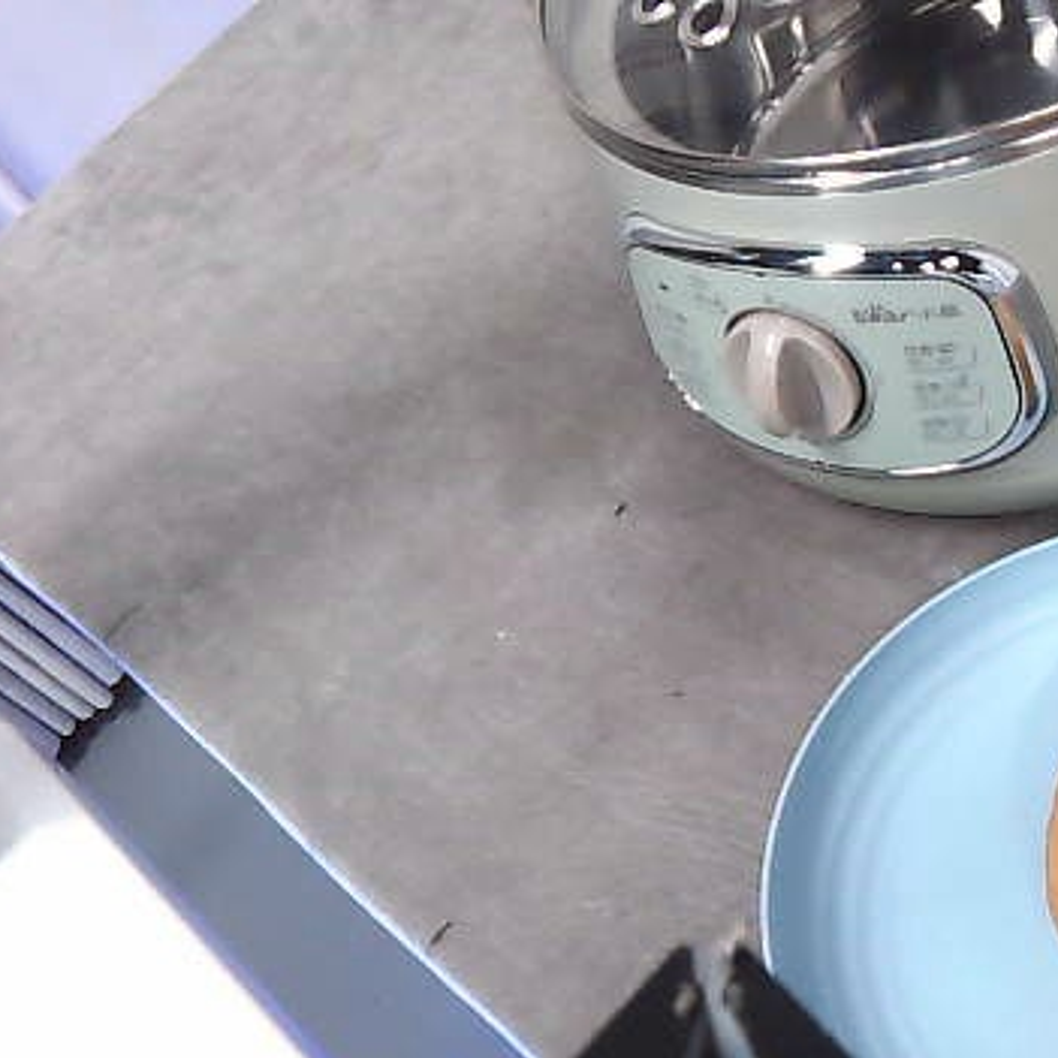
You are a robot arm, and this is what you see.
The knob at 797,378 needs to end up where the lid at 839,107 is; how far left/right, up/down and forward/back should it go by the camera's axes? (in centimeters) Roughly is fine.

Right by 2 centimeters / up by 10 centimeters / forward by 7 centimeters

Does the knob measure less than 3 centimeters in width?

Nope

